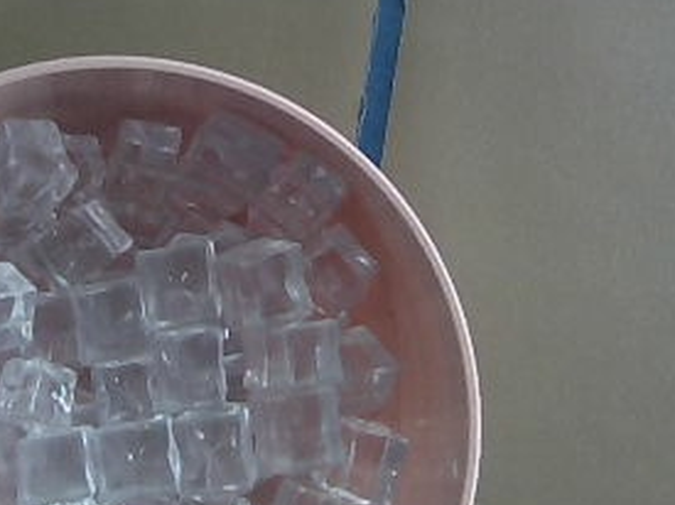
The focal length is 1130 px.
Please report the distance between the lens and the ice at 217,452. 0.342 meters.
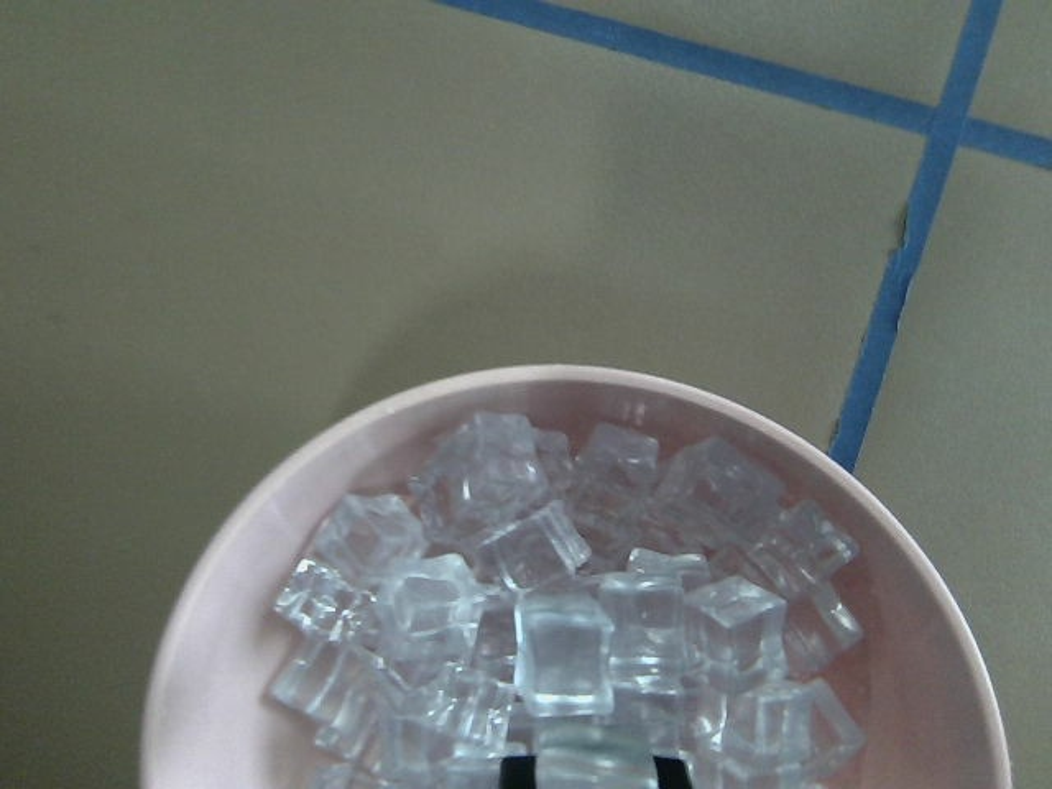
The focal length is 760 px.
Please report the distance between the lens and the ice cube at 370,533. 0.221 meters.
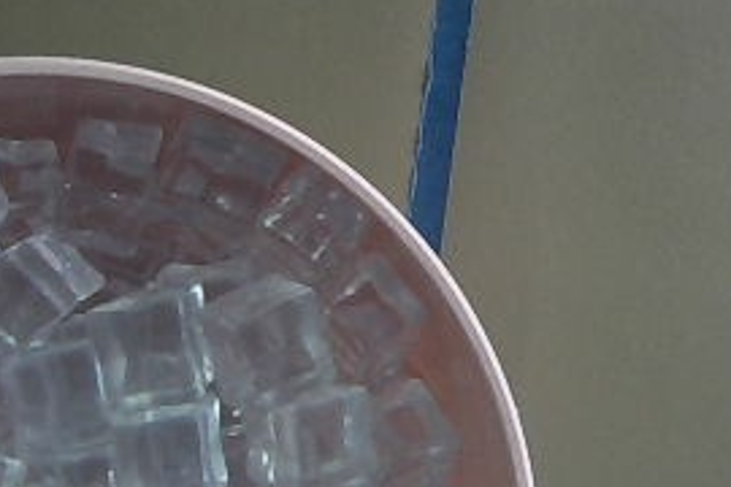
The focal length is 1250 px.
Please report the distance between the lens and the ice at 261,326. 0.283 meters.
